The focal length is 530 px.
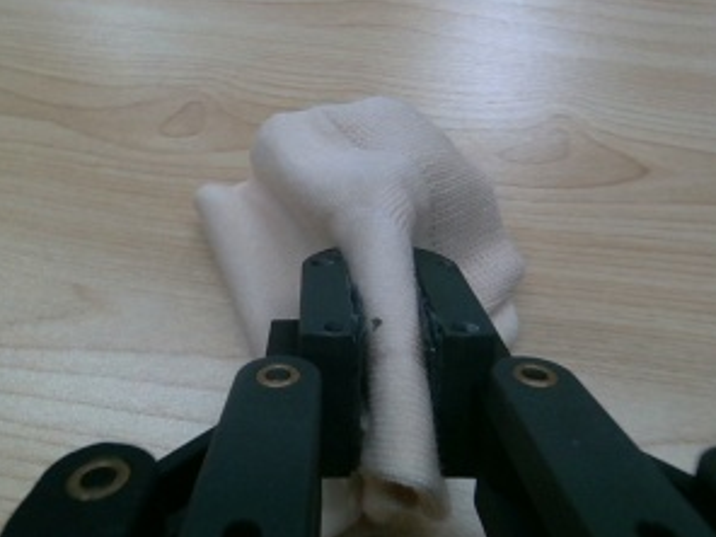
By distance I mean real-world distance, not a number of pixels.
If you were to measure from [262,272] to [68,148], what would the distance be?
80mm

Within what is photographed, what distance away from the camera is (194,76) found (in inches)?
6.16

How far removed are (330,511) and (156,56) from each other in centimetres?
14.3

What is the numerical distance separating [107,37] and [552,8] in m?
0.14

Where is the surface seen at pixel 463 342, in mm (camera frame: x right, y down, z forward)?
(14, 10, 72)

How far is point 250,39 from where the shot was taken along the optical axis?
165 mm

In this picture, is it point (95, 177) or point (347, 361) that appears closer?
point (347, 361)

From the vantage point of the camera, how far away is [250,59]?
0.16 m

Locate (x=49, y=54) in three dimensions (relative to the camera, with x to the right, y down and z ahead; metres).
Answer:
(-0.098, -0.068, 0.161)

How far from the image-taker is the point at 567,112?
15.1 centimetres

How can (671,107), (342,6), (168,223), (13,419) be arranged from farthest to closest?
1. (342,6)
2. (671,107)
3. (168,223)
4. (13,419)

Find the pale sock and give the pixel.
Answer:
(390,194)

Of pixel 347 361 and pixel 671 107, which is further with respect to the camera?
pixel 671 107

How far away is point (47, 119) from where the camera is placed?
0.15 meters

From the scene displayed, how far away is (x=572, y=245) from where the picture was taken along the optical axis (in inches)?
5.08

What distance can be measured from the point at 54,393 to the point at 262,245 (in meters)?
0.06

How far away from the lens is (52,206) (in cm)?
13.2

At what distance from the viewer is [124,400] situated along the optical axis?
108 millimetres
